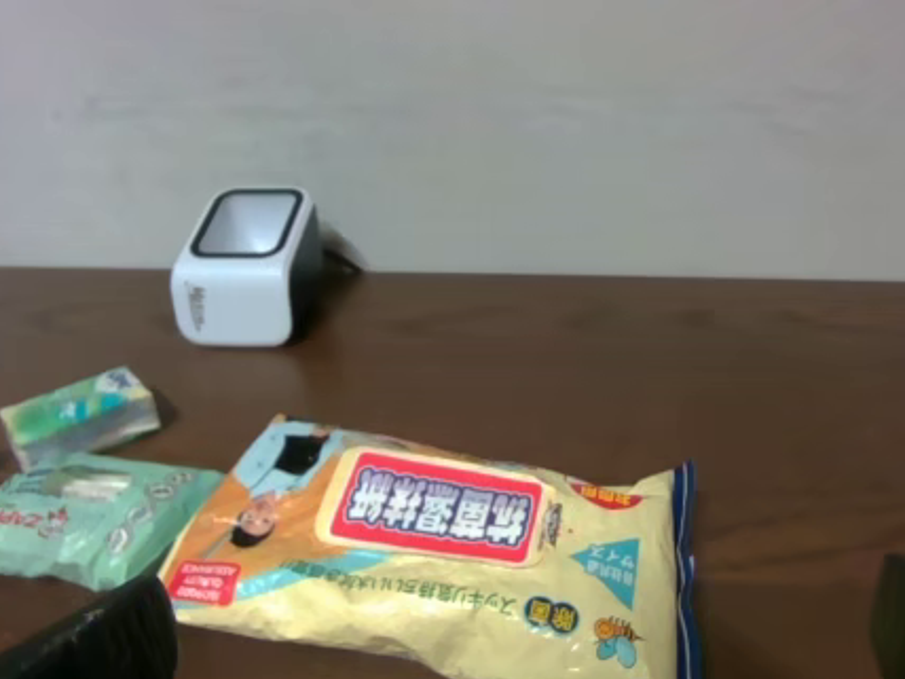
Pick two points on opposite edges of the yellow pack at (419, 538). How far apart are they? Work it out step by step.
True size ~ 19.8 cm
Opposite edges: (221, 488), (691, 608)
Apparent size = sqrt((691 - 221)**2 + (608 - 488)**2) = 485 px
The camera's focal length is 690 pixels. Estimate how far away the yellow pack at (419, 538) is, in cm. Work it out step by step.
Distance = focal length * true size / apparent size = 690 * 19.8 / 485 = 28.2 cm
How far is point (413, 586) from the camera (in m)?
0.252
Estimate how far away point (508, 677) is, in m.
0.241
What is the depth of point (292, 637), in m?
0.256
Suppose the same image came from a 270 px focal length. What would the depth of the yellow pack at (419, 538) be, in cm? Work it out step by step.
Distance = focal length * true size / apparent size = 270 * 19.8 / 485 = 11.0 cm
